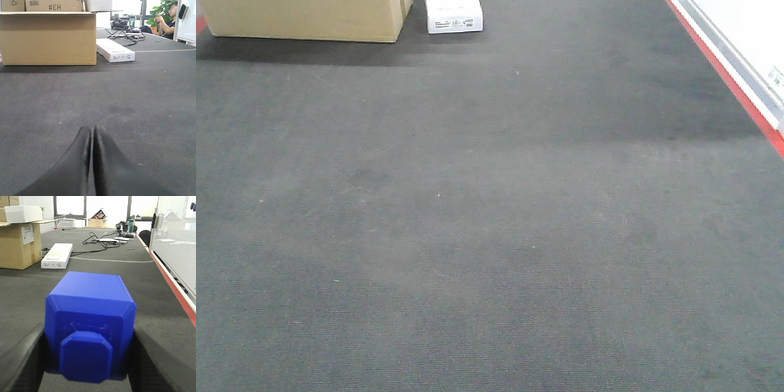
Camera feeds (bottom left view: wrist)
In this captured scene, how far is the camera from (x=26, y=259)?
109.7 centimetres

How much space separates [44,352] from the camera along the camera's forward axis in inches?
4.17

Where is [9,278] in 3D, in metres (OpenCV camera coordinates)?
(-0.423, -0.075, 0.954)

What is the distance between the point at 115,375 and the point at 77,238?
2.248 metres

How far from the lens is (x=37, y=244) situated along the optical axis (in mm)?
1201

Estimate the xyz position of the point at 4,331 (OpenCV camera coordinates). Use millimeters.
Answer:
(-261, 105, 558)

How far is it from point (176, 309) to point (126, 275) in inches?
15.50

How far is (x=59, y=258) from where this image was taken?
116.9cm

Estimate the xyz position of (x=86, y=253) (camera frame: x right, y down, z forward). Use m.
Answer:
(-0.087, -0.304, 1.513)

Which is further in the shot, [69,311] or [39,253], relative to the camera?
[39,253]

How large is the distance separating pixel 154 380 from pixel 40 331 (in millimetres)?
60

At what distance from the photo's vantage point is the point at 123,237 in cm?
242.1

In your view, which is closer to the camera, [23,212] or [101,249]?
[23,212]

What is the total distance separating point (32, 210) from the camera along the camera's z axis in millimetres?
992

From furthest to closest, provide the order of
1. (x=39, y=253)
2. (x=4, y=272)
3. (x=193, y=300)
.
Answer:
1. (x=39, y=253)
2. (x=4, y=272)
3. (x=193, y=300)

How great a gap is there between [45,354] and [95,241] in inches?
81.48

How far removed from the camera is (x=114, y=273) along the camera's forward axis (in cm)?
108.5

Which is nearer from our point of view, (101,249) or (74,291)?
(74,291)

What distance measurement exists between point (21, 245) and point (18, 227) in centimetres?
8.8

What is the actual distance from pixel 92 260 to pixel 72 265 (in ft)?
0.568

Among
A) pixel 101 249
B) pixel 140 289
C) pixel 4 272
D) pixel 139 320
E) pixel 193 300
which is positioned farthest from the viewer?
pixel 101 249

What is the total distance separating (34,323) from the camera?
602 millimetres

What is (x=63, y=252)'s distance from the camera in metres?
1.301
